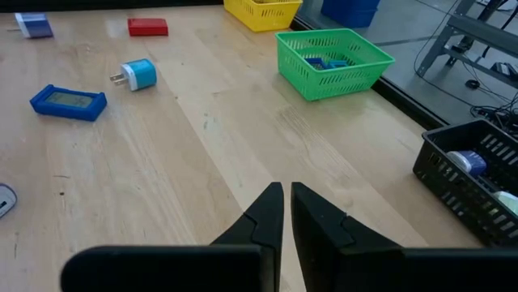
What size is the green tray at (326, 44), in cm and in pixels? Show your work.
Actual span ≈ 16.9 cm
Opposite edges: (279, 67), (394, 60)
Span in the image = sqrt((394 - 279)^2 + (67 - 60)^2) = 115 px
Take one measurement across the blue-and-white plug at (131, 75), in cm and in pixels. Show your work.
Actual span ≈ 5.3 cm
Opposite edges: (113, 81), (154, 70)
Span in the image = sqrt((154 - 113)^2 + (81 - 70)^2) = 42 px
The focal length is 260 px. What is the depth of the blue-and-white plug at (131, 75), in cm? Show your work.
Depth = focal length * actual span / span in the image = 260 * 5.3 / 42 = 32.8 cm
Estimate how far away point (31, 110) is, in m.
0.286
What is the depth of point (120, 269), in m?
0.036
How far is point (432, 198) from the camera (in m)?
0.284
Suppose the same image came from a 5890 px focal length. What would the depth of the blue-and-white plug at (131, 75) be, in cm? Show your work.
Depth = focal length * actual span / span in the image = 5890 * 5.3 / 42 = 743.3 cm
